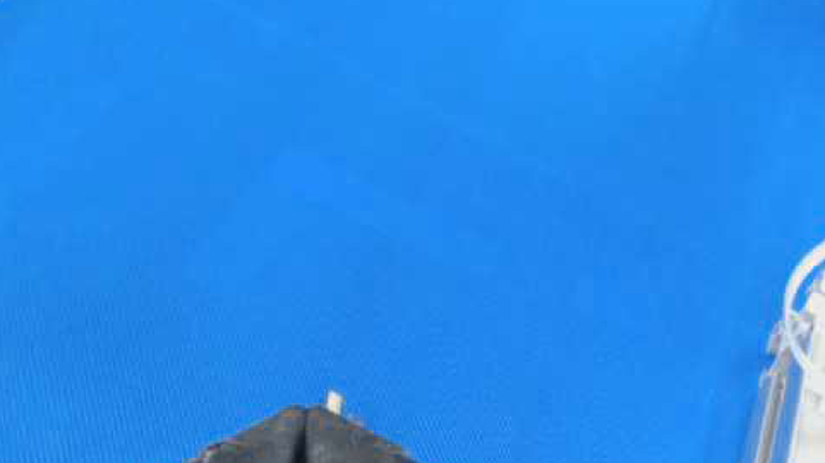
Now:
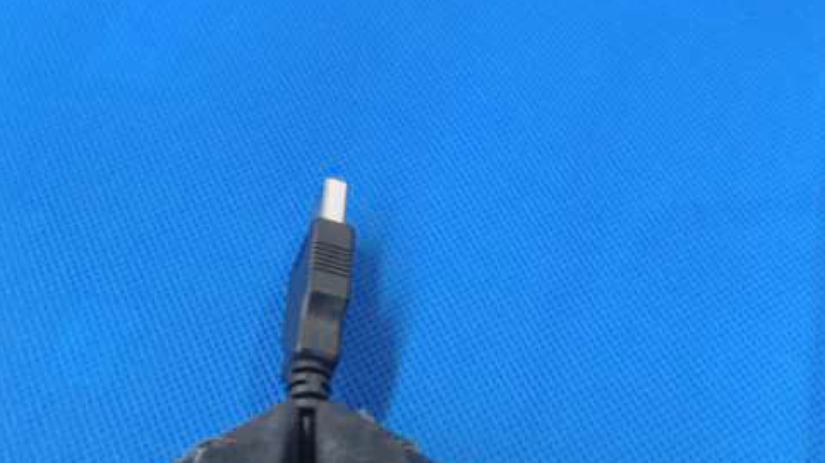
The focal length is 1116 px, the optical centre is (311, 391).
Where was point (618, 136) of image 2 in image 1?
[560, 403]
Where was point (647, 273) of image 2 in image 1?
out of view
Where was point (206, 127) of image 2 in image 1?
[266, 335]
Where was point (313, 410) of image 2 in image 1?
moved
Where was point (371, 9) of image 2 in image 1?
[397, 270]
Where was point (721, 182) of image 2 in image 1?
[627, 453]
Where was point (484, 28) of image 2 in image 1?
[477, 302]
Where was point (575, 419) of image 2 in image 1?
out of view
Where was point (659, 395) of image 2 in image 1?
out of view
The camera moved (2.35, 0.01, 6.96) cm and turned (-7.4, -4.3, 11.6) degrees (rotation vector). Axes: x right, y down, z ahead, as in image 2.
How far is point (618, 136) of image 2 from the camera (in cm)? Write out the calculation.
In image 1: (560, 403)
Lens distortion: small
Corrected for the turn = (560, 403) rotated by (7.4, 4.3, -11.6) degrees = (635, 197)
Shift in y = 197 − 136 = 61 px
Pixels from centre = 197 − 391 = -194 px
Depth = (focal length × move down − pixels from centre × move ahead) / shift = (1116 × 0.01 − (-194) × 6.96) / 61 = (11.16 − (-1350.24)) / 61 = 1361.4 / 61 = 22.3 cm
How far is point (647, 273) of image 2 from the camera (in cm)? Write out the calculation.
In image 1: out of view, so can't triangulate
Depth by eye ≈ 20.0 cm
